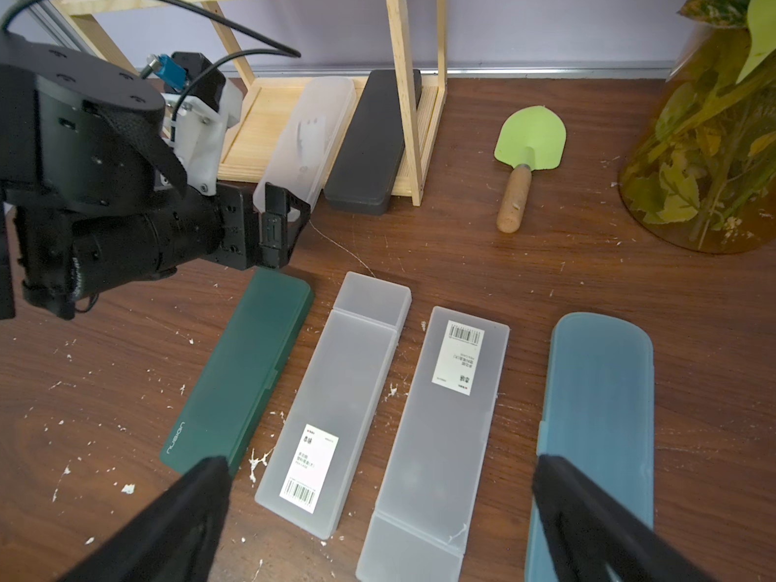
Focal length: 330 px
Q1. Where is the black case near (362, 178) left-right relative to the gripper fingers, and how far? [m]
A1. 0.010 metres left.

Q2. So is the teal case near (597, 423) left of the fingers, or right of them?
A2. Right.

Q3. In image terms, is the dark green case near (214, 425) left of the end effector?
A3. Yes.

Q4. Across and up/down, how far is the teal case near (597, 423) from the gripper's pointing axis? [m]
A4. 0.177 metres right, then 0.116 metres down.

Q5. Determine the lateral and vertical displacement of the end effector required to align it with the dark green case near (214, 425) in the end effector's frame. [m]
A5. 0.150 metres left, then 0.163 metres down.

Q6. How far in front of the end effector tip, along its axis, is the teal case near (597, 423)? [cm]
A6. Around 12.7 centimetres.

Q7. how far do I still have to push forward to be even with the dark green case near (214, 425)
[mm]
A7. Around 165 millimetres.

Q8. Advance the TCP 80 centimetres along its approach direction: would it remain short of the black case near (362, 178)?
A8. No.

